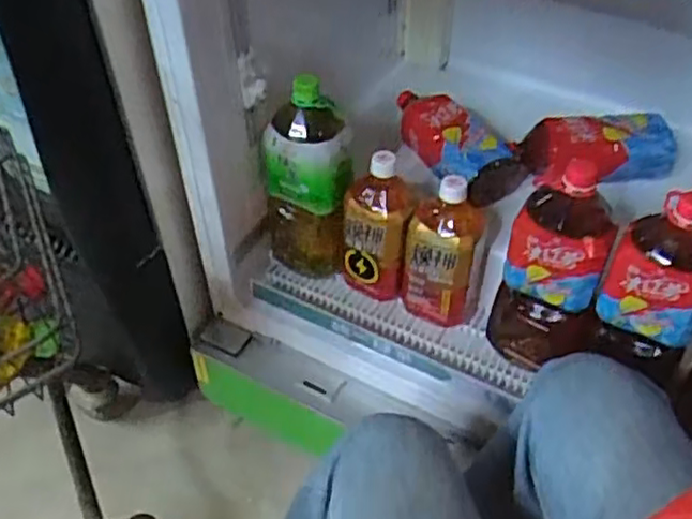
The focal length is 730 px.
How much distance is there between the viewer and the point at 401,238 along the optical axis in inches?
37.90

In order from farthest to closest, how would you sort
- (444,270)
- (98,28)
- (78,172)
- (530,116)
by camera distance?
(530,116) > (444,270) > (78,172) > (98,28)

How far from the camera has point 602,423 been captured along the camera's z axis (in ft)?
2.109

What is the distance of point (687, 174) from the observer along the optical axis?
1101mm

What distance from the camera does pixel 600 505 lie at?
604mm

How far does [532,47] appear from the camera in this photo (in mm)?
1082

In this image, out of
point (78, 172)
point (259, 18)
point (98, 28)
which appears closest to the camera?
point (98, 28)

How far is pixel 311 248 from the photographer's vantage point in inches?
40.18

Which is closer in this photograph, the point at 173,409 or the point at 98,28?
the point at 98,28

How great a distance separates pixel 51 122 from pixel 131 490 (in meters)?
0.603

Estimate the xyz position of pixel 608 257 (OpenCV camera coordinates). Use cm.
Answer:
(28.6, -0.2, 79.6)

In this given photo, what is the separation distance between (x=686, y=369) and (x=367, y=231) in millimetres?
427

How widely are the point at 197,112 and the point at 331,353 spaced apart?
15.06 inches

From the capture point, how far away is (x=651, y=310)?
78.6cm

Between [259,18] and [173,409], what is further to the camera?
[173,409]

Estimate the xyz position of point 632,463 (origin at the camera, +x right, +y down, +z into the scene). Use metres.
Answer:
(0.235, 0.168, 0.601)

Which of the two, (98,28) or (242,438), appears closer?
(98,28)

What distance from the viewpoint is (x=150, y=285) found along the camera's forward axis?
3.298ft

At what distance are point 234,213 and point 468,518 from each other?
0.556 meters

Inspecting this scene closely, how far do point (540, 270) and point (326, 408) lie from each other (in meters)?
0.380

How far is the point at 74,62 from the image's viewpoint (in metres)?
0.715

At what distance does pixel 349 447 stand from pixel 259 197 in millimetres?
461

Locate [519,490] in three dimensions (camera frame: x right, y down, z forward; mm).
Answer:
(181, 241, 766)
